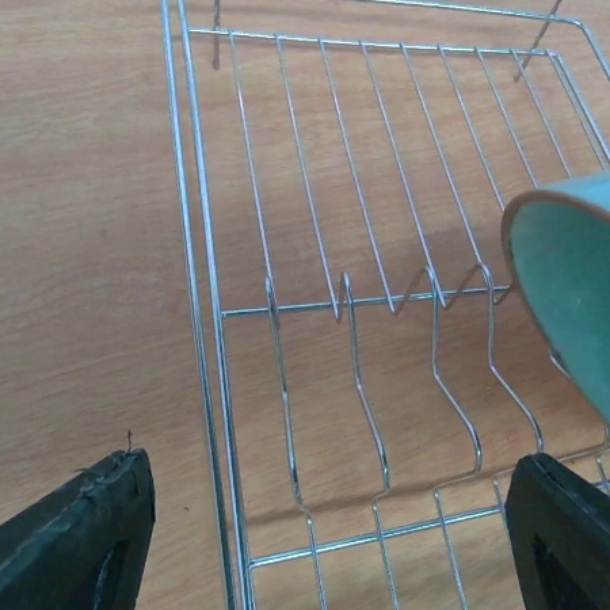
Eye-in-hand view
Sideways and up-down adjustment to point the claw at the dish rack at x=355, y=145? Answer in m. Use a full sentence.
To center the dish rack on the tool axis, the gripper moves 0.014 metres to the right and 0.007 metres up.

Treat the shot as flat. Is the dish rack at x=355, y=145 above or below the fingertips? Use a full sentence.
In the shot, the dish rack at x=355, y=145 is above the fingertips.

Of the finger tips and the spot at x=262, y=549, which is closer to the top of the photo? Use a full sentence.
The finger tips are closer to the top edge than the spot at x=262, y=549.

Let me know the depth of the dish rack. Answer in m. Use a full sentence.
From where the picture was taken, the dish rack is about 0.350 metres away.

